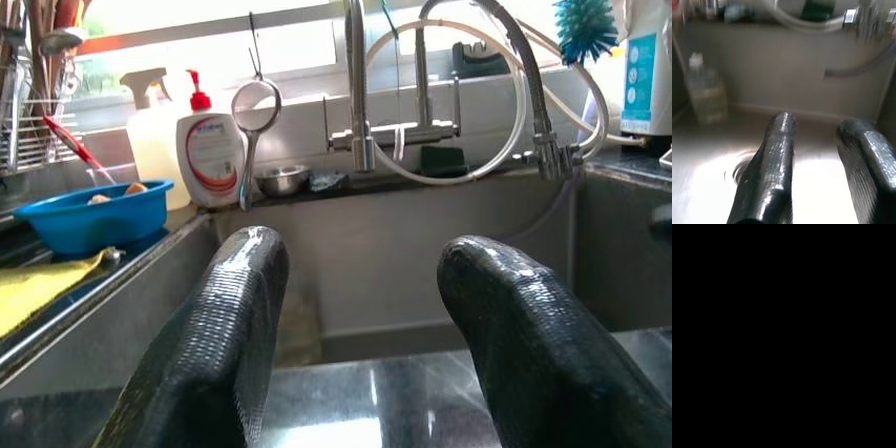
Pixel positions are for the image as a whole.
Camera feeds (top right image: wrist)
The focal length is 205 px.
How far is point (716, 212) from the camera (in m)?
0.334
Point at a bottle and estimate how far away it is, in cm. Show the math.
Pixel: (704, 96)
Opposite edges: (696, 53), (715, 122)
Apparent size = √((715 - 696)² + (122 - 53)²) = 72 px
Real size ≈ 17.4 cm
Depth = focal length × real size / apparent size = 205 × 17.4 / 72 = 49.5 cm
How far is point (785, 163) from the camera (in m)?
0.063
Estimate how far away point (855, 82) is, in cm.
44.1
